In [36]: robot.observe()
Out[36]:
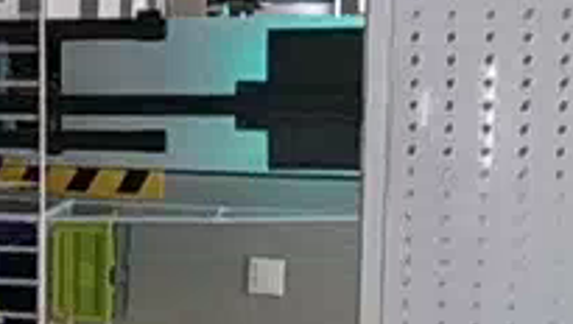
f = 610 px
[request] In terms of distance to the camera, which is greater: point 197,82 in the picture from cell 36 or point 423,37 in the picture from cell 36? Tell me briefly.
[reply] point 197,82 in the picture from cell 36
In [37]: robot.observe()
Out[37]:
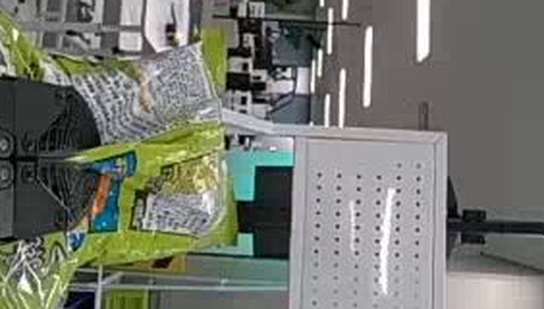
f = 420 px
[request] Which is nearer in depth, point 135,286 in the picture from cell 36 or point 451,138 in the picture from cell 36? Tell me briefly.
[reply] point 451,138 in the picture from cell 36
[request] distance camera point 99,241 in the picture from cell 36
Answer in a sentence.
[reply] I'd estimate 181 centimeters.
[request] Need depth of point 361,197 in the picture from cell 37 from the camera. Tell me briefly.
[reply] Estimated at 55 centimeters.
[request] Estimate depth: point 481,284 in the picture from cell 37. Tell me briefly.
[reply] About 218 centimeters.
